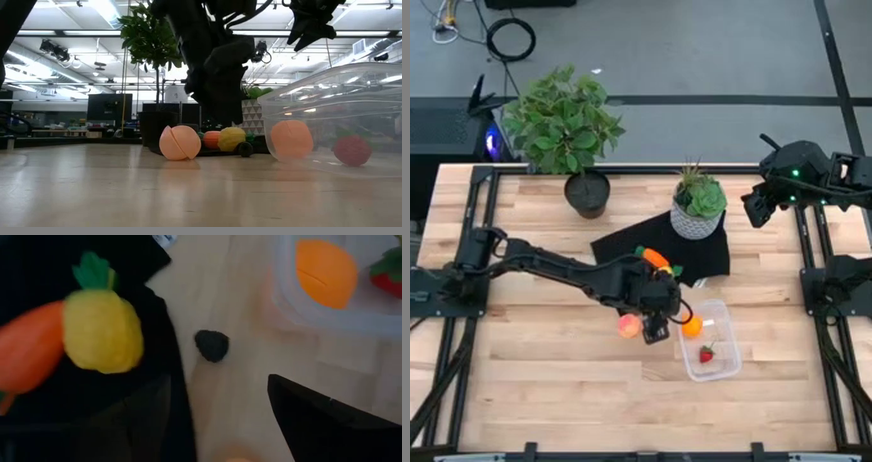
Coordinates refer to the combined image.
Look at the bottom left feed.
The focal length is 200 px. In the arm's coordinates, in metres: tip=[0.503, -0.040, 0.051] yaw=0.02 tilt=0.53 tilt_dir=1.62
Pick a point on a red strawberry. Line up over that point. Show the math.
Red strawberry: pixel (389, 274)
Spot straight below the gripper: (216, 386)
Offset right in the picture ≈ 0.121 m
Offset up in the picture ≈ 0.076 m
Picture right, in the arm's axes = (cos(yaw), sin(yaw)) = (cos(0.02), sin(0.02)) = (1.000, 0.020)
Picture up, in the arm's axes = (-sin(yaw), cos(yaw)) = (-0.020, 1.000)
Move = offset right × picture right + offset up × picture up = 0.121 × (1.000, 0.020) + 0.076 × (-0.020, 1.000) = (0.119, 0.078) m
New position = tip + move = (0.503, -0.040) + (0.119, 0.078) = (0.622, 0.038) m
Distance to move = √(0.119² + 0.078²) = 0.142 m
Already lined up (within 0.02 m)? 0.142 ≥ 0.02, so no
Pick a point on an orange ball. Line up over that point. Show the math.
Orange ball: pixel (326, 273)
Spot straight below the gripper: (216, 386)
Offset right in the picture ≈ 0.063 m
Offset up in the picture ≈ 0.066 m
Picture right, in the arm's axes = (cos(yaw), sin(yaw)) = (cos(0.02), sin(0.02)) = (1.000, 0.020)
Picture up, in the arm's axes = (-sin(yaw), cos(yaw)) = (-0.020, 1.000)
Move = offset right × picture right + offset up × picture up = 0.063 × (1.000, 0.020) + 0.066 × (-0.020, 1.000) = (0.062, 0.067) m
New position = tip + move = (0.503, -0.040) + (0.062, 0.067) = (0.565, 0.027) m
Distance to move = √(0.062² + 0.067²) = 0.091 m
Already lined up (within 0.02 m)? 0.091 ≥ 0.02, so no
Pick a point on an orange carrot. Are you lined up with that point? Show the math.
Orange carrot: pixel (28, 352)
Spot straight below the gripper: (216, 386)
Offset right in the picture ≈ -0.127 m
Offset up in the picture ≈ 0.023 m
Picture right, in the arm's axes = (cos(yaw), sin(yaw)) = (cos(0.02), sin(0.02)) = (1.000, 0.020)
Picture up, in the arm's axes = (-sin(yaw), cos(yaw)) = (-0.020, 1.000)
Move = offset right × picture right + offset up × picture up = -0.127 × (1.000, 0.020) + 0.023 × (-0.020, 1.000) = (-0.127, 0.020) m
New position = tip + move = (0.503, -0.040) + (-0.127, 0.020) = (0.376, -0.020) m
Distance to move = √((-0.127)² + 0.020²) = 0.129 m
Lined up (within 0.02 m)? 0.129 ≥ 0.02, so no
